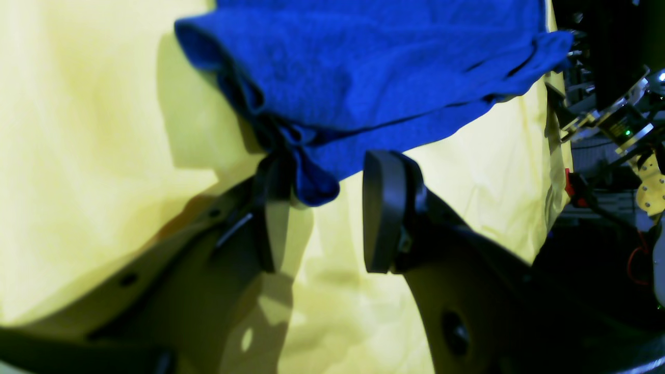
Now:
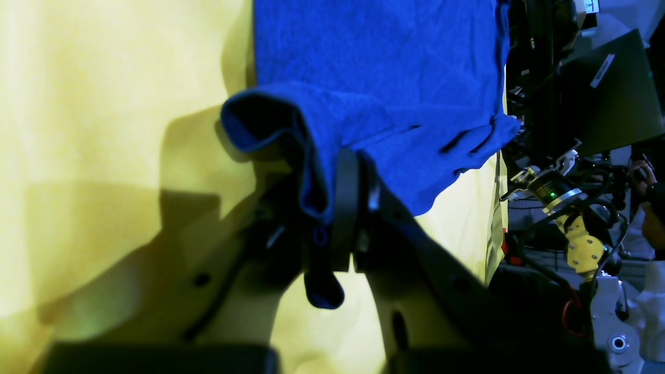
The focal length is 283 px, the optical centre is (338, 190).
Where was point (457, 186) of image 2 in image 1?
[495, 120]
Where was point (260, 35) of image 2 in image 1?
out of view
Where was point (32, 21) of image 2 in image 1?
out of view
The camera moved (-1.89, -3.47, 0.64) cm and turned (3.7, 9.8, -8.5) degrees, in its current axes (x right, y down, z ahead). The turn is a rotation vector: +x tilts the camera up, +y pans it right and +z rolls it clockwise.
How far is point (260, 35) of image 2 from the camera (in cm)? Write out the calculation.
In image 1: out of view, so can't triangulate
Depth by eye ~ 11.7 cm
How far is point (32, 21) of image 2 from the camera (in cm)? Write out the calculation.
In image 1: out of view, so can't triangulate
Depth by eye ~ 6.8 cm
